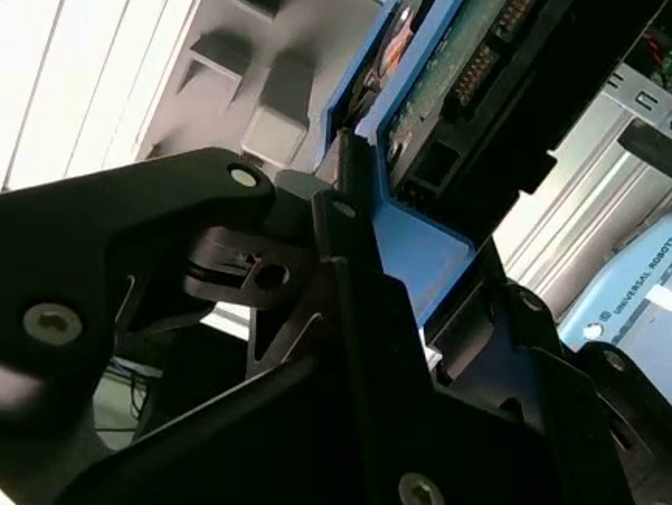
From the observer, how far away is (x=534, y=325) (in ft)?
0.395

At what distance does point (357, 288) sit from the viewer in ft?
0.303

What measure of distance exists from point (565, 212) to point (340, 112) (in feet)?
1.095

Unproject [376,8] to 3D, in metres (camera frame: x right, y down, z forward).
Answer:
(0.028, -0.167, 0.416)

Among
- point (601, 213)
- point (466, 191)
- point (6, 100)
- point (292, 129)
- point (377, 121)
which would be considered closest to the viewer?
point (466, 191)

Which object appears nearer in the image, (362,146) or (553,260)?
(362,146)

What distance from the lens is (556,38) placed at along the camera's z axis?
11.7 cm

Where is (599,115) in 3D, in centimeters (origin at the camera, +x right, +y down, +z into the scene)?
(20.3, -10.5, 46.0)

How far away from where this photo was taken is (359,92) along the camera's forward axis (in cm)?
21.8

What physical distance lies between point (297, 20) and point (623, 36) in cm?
33.9

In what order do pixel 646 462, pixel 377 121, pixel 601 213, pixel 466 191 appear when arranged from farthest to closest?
1. pixel 601 213
2. pixel 377 121
3. pixel 466 191
4. pixel 646 462

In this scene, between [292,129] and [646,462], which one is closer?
[646,462]

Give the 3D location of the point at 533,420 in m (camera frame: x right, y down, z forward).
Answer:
(0.030, 0.025, 0.092)

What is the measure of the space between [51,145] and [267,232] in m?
0.434

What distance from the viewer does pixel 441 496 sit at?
0.222 feet

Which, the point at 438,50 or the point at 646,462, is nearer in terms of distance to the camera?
the point at 646,462

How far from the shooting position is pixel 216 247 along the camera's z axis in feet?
0.342

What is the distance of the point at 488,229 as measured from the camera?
136 millimetres

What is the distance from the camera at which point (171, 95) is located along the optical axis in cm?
44.8

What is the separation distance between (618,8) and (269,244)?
0.261 ft

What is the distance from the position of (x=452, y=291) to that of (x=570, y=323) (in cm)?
41.3

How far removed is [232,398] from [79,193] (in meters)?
0.038

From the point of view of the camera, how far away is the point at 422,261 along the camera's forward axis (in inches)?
5.35
